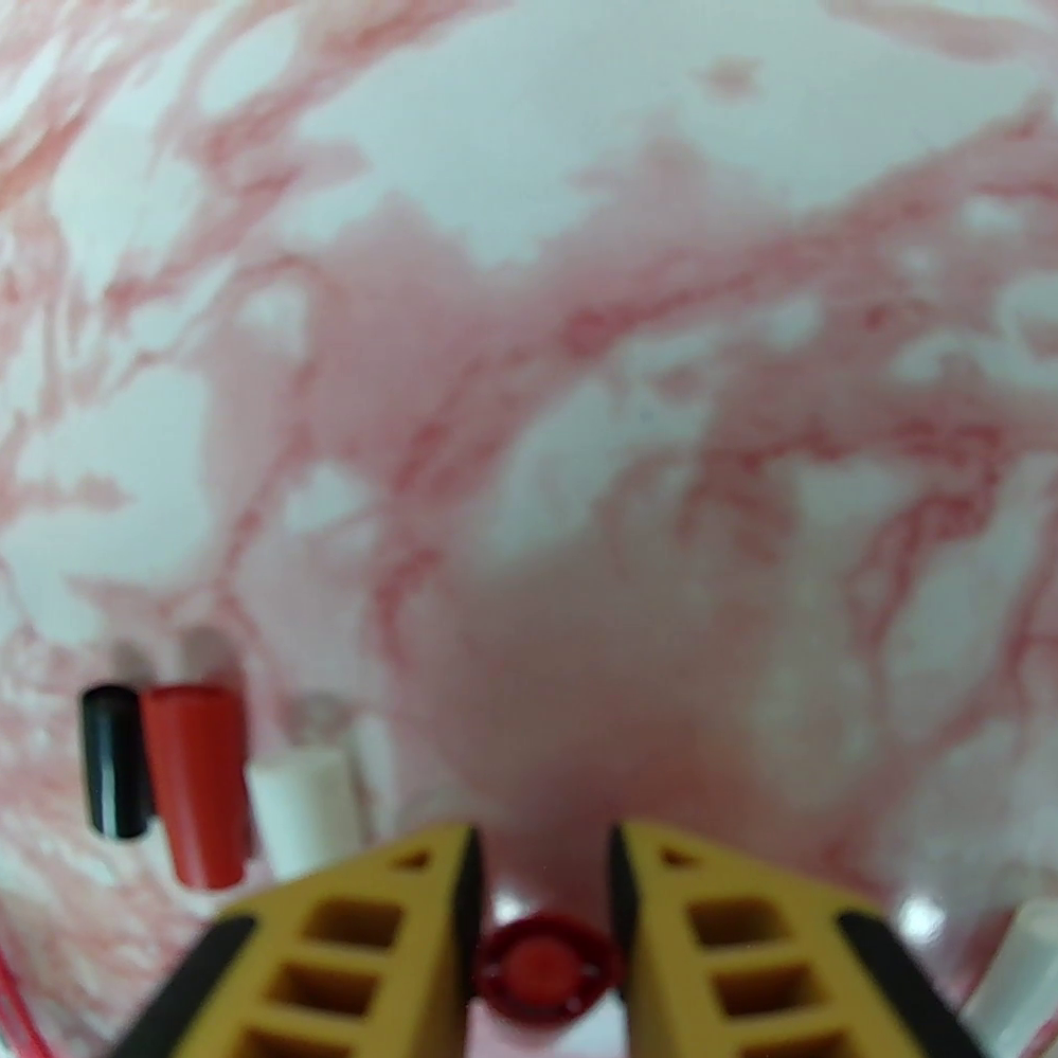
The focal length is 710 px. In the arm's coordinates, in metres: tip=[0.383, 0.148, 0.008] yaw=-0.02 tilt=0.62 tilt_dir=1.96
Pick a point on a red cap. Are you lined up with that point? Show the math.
Red cap: pixel (543, 969)
Where the gripper would land, going straight down: (577, 842)
Gap right in the picture ≈ -0.002 m
Gap up in the picture ≈ -0.019 m
Picture right, in the arm's axes = (cos(yaw), sin(yaw)) = (cos(-0.02), sin(-0.02)) = (1.000, -0.020)
Picture up, in the arm's axes = (-sin(yaw), cos(yaw)) = (0.020, 1.000)
Move = gap right * picture right + gap up * picture up = -0.002 * (1.000, -0.020) + (-0.019) * (0.020, 1.000) = (-0.002, -0.019) m
Target = tip + move = (0.383, 0.148) + (-0.002, -0.019) = (0.381, 0.129) m
Length of the move = sqrt((-0.002)^2 + (-0.019)^2) = 0.019 m
Lined up (within 0.02 m)? 0.019 < 0.02, so yes
